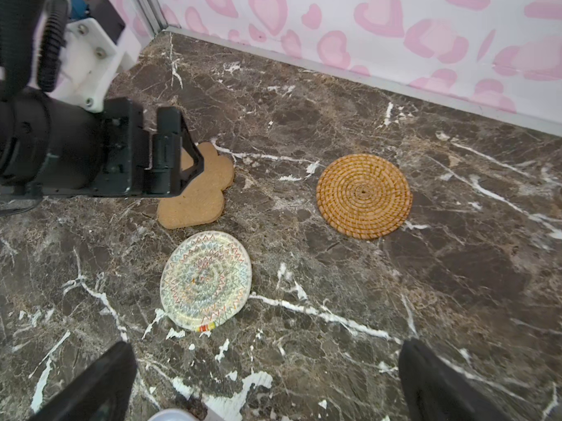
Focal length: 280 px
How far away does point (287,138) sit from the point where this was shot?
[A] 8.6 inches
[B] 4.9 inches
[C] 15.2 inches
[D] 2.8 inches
C
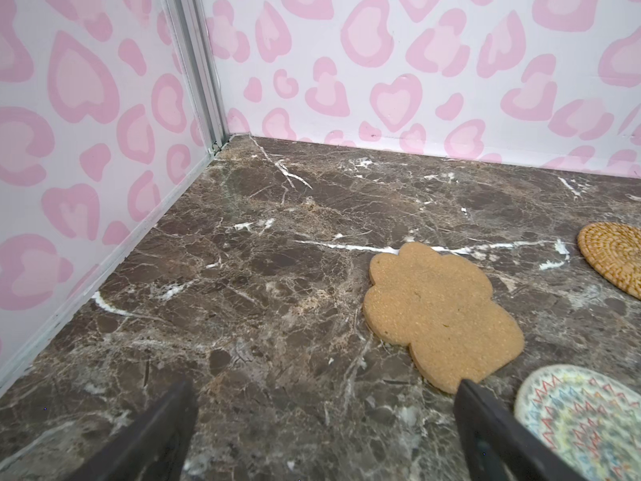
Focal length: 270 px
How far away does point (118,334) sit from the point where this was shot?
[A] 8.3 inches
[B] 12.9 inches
A
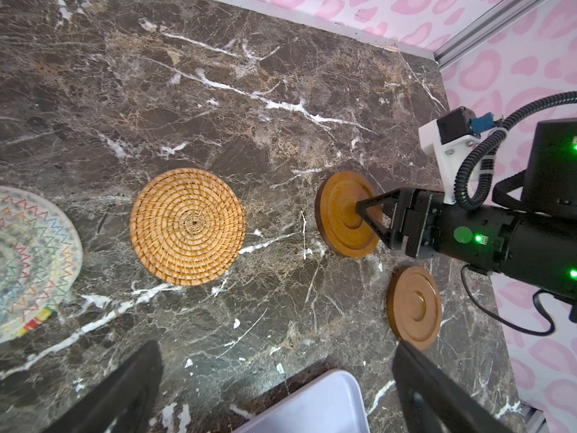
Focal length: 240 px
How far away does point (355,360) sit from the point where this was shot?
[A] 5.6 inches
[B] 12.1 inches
B
